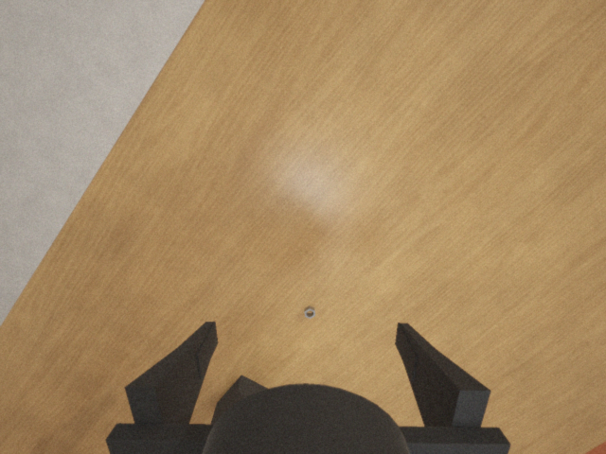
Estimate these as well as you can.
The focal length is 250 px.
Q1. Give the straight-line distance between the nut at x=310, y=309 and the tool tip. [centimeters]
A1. 9.2 centimeters

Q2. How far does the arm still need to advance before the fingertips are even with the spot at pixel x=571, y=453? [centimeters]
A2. 10.8 centimeters

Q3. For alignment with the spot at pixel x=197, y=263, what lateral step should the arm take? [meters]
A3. Left 0.093 meters

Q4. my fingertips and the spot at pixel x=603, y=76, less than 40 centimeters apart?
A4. Yes

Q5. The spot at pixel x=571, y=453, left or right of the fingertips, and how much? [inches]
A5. Right 13.2 inches

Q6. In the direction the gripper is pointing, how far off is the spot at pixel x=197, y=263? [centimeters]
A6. 8.0 centimeters

